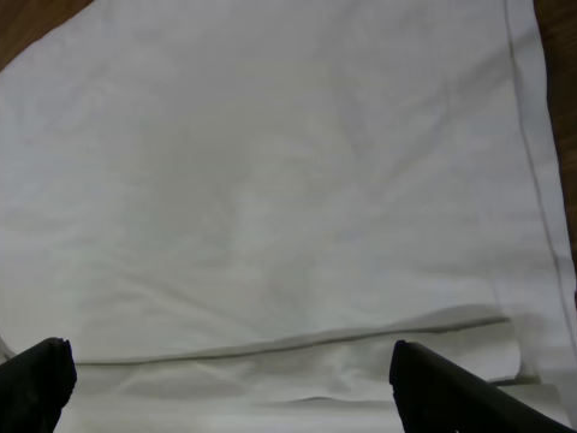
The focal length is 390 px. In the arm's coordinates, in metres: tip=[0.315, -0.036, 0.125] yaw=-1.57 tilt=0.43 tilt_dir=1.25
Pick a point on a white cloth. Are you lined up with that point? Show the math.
White cloth: at (250, 175)
Where the gripper would land: (332, 213)
Error right in the picture ≈ -0.049 m
Error up in the picture ≈ 0.017 m
Picture right, in the arm's axes = (cos(yaw), sin(yaw)) = (cos(-1.57), sin(-1.57)) = (0.001, -1.000)
Picture up, in the arm's axes = (-sin(yaw), cos(yaw)) = (1.000, 0.001)
Move = error right * picture right + error up * picture up = -0.049 * (0.001, -1.000) + 0.017 * (1.000, 0.001) = (0.017, 0.049) m
Goal = tip + move = (0.315, -0.036) + (0.017, 0.049) = (0.332, 0.013) m
Length of the move = sqrt(0.017^2 + 0.049^2) = 0.052 m
Lined up (within 0.02 m)? 0.052 >= 0.02, so no
